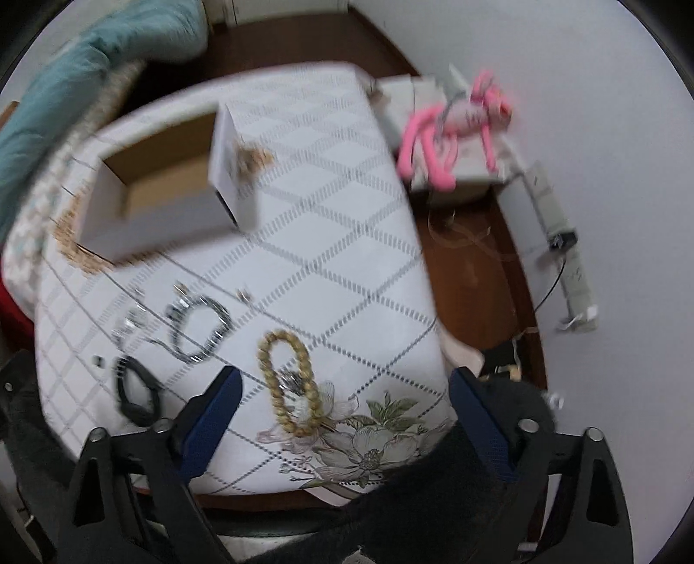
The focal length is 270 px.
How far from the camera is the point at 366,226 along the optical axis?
264mm

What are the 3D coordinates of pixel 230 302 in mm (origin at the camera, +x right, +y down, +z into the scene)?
(-110, 7, 242)

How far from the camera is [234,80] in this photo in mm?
309

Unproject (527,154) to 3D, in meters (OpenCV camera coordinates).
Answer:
(0.470, -0.363, 0.503)

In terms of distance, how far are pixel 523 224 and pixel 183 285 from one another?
78.4 cm

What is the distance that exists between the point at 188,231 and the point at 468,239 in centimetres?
75.3

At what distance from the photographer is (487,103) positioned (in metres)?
0.48

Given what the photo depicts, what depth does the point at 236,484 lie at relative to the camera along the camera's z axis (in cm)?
20.5

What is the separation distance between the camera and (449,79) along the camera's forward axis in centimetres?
56.8

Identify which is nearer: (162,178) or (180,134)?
(180,134)

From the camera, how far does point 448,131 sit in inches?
23.13

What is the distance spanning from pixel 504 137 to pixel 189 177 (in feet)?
2.43

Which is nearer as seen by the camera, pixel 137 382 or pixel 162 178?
pixel 137 382

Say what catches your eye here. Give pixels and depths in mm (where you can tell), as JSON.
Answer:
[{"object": "wall", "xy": [607, 130]}, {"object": "pink plush toy", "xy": [456, 126], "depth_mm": 567}, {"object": "floor", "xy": [473, 269], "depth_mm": 727}, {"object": "power strip", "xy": [574, 276], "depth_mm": 462}]

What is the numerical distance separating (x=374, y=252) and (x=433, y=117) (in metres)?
0.58

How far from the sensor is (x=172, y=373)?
22.3 cm

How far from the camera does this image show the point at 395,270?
0.840 ft

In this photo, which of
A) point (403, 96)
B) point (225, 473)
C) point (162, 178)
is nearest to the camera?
point (225, 473)
